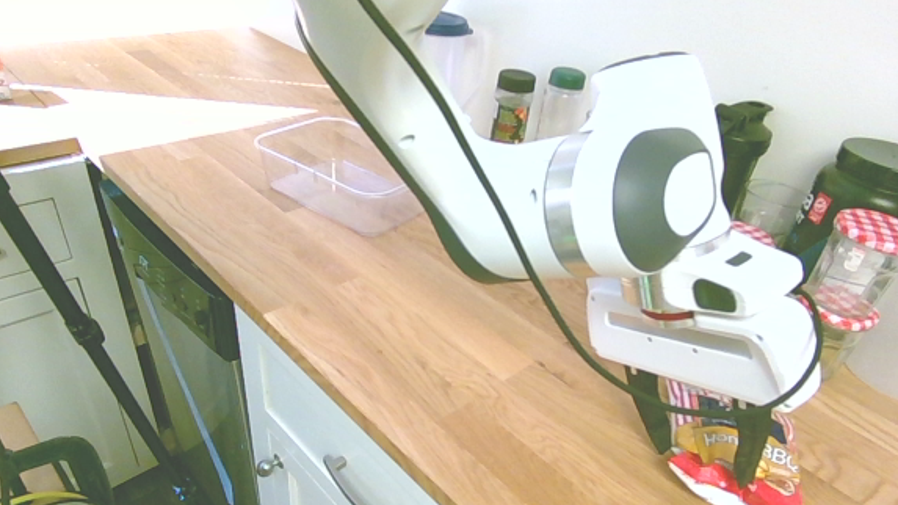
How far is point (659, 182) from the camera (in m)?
0.34
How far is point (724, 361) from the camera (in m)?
0.46
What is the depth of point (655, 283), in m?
0.45
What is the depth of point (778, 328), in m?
0.41
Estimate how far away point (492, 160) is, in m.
0.42
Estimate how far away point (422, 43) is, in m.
0.35
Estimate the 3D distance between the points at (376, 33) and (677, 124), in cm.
20.6
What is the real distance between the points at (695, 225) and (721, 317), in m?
0.09
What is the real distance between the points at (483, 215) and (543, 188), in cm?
4.9
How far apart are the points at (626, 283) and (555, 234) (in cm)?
12.4
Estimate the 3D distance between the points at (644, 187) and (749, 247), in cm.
15.1
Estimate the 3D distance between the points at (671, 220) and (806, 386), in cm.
17.0
